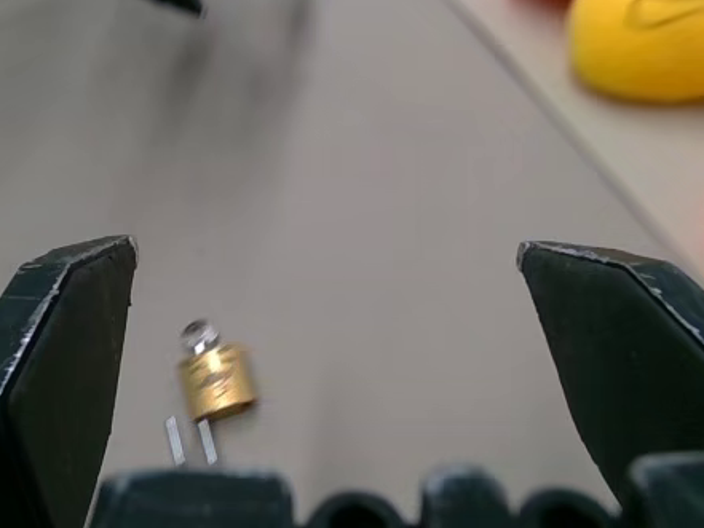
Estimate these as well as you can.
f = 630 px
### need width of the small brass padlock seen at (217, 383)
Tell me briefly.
The small brass padlock seen at (217, 383) has a width of 2.5 cm.

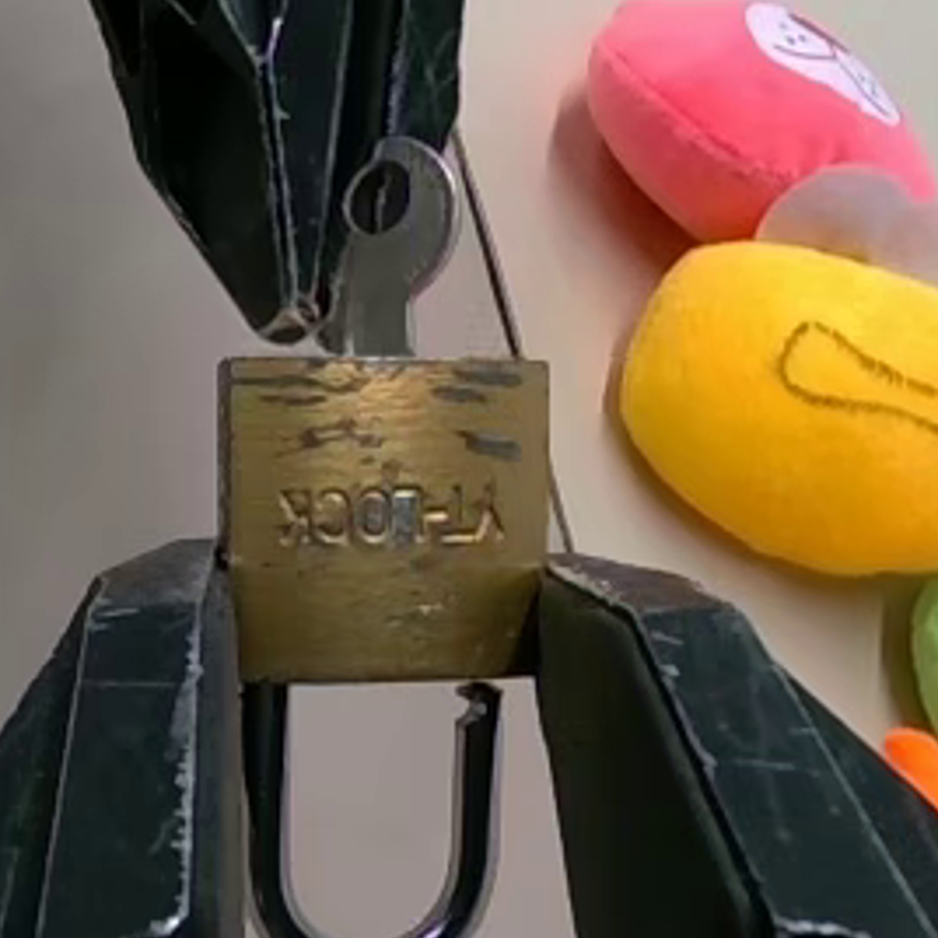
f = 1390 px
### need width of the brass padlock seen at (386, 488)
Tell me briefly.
The brass padlock seen at (386, 488) has a width of 2.6 cm.

